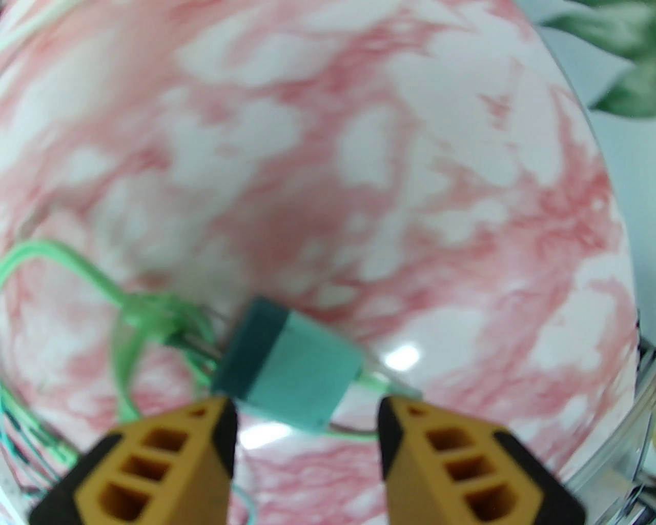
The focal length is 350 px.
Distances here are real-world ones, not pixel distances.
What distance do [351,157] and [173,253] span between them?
82 millimetres

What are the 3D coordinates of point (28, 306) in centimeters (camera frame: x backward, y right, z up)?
(-13.1, -14.9, -3.1)

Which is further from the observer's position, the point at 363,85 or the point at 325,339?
the point at 363,85

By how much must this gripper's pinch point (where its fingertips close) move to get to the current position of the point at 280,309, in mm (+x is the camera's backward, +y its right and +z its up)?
(-21, -11, 29)

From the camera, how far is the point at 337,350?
4.41 inches

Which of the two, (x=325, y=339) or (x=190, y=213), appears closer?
(x=325, y=339)

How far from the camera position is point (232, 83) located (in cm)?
13.0

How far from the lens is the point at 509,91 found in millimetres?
136

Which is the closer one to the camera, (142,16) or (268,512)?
(142,16)

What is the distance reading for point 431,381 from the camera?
5.66 inches

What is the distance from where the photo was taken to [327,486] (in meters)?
0.146

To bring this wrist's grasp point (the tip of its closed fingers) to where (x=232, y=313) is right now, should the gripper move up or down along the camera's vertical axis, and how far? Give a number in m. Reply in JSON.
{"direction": "up", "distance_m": 0.023}

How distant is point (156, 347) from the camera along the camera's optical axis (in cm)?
13.6

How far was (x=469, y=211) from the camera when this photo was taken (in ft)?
0.456

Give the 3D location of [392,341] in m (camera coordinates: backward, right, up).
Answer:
(-0.141, 0.037, -0.040)

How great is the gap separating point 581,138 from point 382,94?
0.429 feet

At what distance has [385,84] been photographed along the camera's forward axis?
13.3 centimetres

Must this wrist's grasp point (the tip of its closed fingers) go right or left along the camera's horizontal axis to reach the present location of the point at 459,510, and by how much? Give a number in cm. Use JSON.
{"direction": "right", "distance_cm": 2.3}

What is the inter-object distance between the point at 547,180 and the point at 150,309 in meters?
0.200

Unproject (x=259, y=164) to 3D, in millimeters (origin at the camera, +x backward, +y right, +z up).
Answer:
(-133, -19, 34)

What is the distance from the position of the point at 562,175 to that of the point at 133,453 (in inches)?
8.37

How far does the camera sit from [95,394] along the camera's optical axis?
136 millimetres

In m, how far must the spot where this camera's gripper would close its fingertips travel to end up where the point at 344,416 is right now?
0.061

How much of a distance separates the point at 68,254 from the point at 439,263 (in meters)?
0.169

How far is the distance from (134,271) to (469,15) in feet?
0.688
